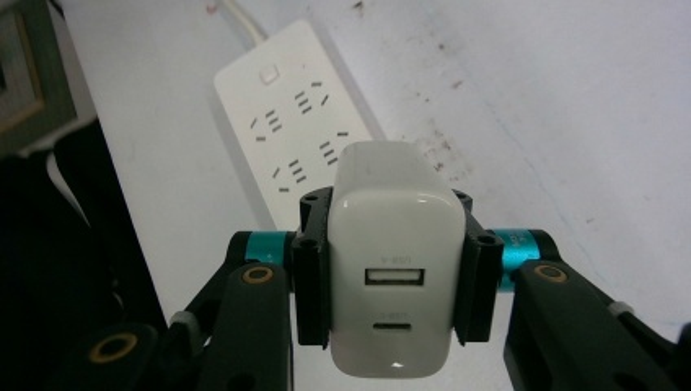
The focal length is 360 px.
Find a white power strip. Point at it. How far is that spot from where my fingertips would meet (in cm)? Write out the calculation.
Where the fingertips would meet: at (373, 215), depth ≈ 11.2 cm
White power strip: at (290, 109), depth ≈ 25.1 cm
Forward = object depth − fingertip depth = 25.1 − 11.2 = 13.9 cm
Right of the fingertips ≈ -4.7 cm
Down from the fingertips ≈ -6.7 cm
Distance = √(forward² + right² + down²) = √(13.9² + (-4.7)² + (-6.7)²) = 16.1 cm
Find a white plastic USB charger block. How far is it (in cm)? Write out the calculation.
Location: (396, 212)
Edges: (331, 259), (460, 259)
Size in pixels = 460 − 331 = 129 px
Physical size ≈ 2.9 cm
Depth = focal length × physical size ÷ size in pixels = 360 × 2.9 ÷ 129 = 8.1 cm
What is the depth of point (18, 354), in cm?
32.7
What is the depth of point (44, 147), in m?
0.466
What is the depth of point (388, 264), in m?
0.080
